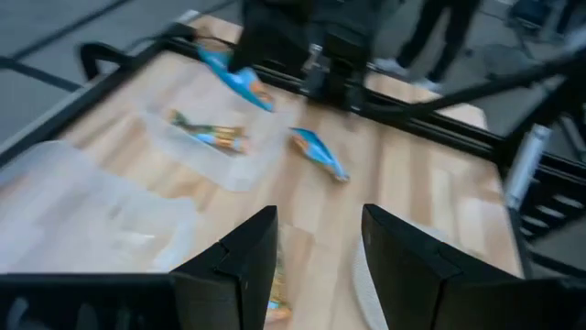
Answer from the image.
The spot at (x=566, y=33) has a depth from the camera of 244.8 cm.
The spot at (x=153, y=25) has a depth from the camera of 223.7 cm.
The direct distance between the spot at (x=566, y=33) and the spot at (x=19, y=249) works out to 354.0 cm.
For the spot at (x=263, y=314) versus the spot at (x=19, y=249), the deeper object is the spot at (x=19, y=249).
Comparing the spot at (x=303, y=219) and the spot at (x=36, y=60), the more distant object is the spot at (x=36, y=60).
In camera coordinates, the spot at (x=461, y=257) has a depth of 6.6 cm.
